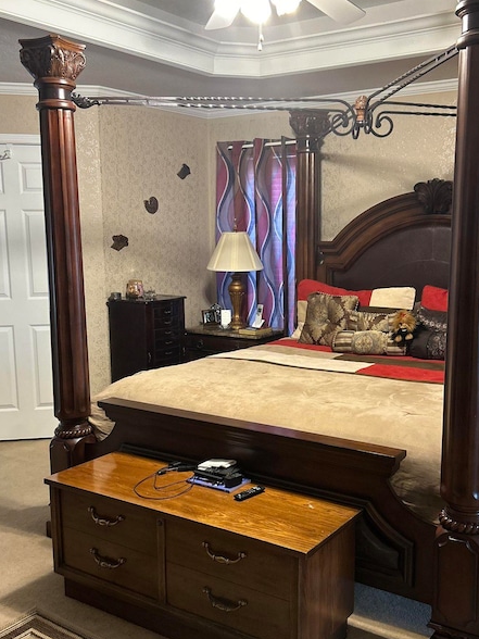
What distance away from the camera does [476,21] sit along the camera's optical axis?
2073mm

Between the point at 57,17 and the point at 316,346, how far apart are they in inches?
93.8

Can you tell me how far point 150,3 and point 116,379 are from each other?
271 cm

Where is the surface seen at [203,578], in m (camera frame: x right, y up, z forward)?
(-0.12, -0.90, 2.41)

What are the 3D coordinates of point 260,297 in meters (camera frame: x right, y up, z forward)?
(0.17, 0.18, 5.78)

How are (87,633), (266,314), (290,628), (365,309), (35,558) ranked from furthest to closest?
1. (266,314)
2. (365,309)
3. (35,558)
4. (87,633)
5. (290,628)

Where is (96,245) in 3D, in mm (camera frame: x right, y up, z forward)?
(-1058, 548, 5258)

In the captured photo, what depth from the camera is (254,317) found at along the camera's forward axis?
5714 millimetres

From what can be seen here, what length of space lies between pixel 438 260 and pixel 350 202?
912mm

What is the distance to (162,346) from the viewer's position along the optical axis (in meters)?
5.33

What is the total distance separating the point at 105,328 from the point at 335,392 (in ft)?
8.68

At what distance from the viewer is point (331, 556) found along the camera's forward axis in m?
2.33

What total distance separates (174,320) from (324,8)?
115 inches

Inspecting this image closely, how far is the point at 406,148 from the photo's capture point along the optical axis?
495 centimetres

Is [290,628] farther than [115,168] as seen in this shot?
No

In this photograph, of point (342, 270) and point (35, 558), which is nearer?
point (35, 558)

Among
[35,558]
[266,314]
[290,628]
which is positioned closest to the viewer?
[290,628]

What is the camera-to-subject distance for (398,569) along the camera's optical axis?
2527 millimetres

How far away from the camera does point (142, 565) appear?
2.59m

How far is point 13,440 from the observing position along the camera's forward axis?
524 cm

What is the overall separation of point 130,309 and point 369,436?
290cm

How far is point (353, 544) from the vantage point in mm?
2467

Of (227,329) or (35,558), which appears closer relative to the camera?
(35,558)
